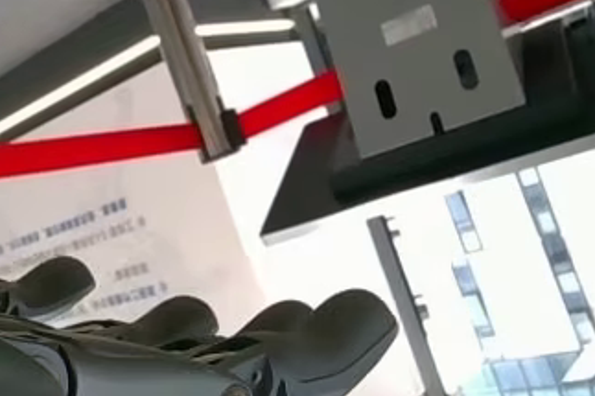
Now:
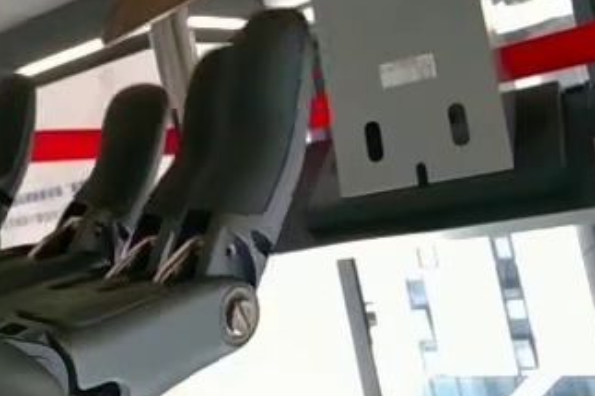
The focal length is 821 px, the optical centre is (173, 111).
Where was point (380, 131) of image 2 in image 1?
[390, 89]
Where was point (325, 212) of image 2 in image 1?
[347, 176]
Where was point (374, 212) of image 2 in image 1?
[396, 167]
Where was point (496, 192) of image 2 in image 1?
[512, 129]
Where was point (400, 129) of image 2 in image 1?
[410, 85]
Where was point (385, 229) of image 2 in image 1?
[409, 181]
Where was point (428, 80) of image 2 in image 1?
[430, 31]
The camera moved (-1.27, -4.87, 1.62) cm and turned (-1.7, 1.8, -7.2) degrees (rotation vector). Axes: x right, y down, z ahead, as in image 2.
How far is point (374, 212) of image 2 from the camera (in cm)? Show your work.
Match in image 1: (396, 167)
Lens distortion: small
With the camera's turn undone = (396, 167) rotated by (1.7, -1.8, 7.2) degrees = (361, 168)
Disparity in y = 168 − 212 = -44 px
Pixels from centre = 168 − 111 = 57 px
Depth = (focal length × move down − pixels from centre × move ahead) ÷ disparity = (821 × (-4.87) − 57 × 1.62) ÷ (-44) = (-3998.27 − 92.34) ÷ (-44) = -4090.61 ÷ (-44) = 93.0 cm
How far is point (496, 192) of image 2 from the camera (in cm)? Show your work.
Match in image 1: (512, 129)
Lens distortion: small
With the camera's turn undone = (512, 129) rotated by (1.7, -1.8, 7.2) degrees = (479, 145)
Disparity in y = 145 − 192 = -47 px
Pixels from centre = 145 − 111 = 34 px
Depth = (focal length × move down − pixels from centre × move ahead) ÷ disparity = (821 × (-4.87) − 34 × 1.62) ÷ (-47) = (-3998.27 − 55.08) ÷ (-47) = -4053.35 ÷ (-47) = 86.2 cm
